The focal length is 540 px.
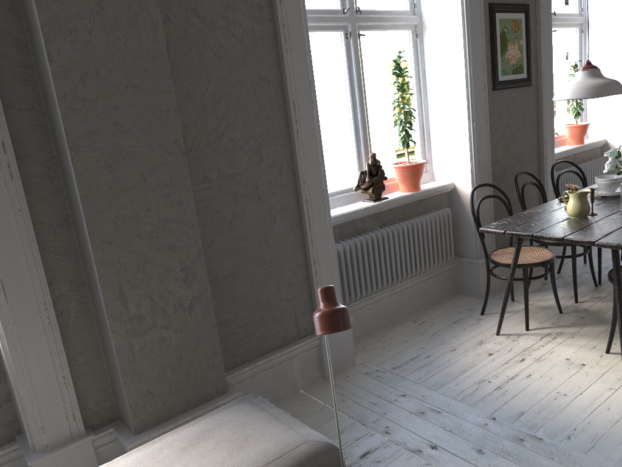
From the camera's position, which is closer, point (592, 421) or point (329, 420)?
point (592, 421)

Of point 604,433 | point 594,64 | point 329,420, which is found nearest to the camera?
point 604,433

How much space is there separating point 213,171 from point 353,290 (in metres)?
1.29

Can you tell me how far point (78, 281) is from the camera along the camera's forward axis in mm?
2317

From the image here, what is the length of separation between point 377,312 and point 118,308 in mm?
1976

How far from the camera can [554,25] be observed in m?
5.19

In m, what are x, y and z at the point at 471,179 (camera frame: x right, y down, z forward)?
(1.02, -0.40, 3.98)

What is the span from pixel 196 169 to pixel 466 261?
237 cm

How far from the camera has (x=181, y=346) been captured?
244 centimetres

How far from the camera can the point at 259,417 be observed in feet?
6.70

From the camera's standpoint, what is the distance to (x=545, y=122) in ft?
14.7

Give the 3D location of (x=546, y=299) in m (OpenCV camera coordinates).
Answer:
(1.57, 0.49, 3.99)

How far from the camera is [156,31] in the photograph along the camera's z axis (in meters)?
2.22

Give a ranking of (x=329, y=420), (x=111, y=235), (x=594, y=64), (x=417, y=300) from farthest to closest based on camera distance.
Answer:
1. (x=594, y=64)
2. (x=417, y=300)
3. (x=329, y=420)
4. (x=111, y=235)

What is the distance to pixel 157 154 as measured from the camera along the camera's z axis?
7.46 ft

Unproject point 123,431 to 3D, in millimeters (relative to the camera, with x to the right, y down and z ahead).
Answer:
(-936, 878, 2390)

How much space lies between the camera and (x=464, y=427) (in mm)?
2599

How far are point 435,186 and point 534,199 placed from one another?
1097 mm

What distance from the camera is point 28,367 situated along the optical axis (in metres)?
2.20

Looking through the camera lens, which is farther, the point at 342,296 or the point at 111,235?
the point at 342,296

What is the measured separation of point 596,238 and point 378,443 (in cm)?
158

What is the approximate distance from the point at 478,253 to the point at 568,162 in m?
1.17

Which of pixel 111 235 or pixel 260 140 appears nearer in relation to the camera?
pixel 111 235
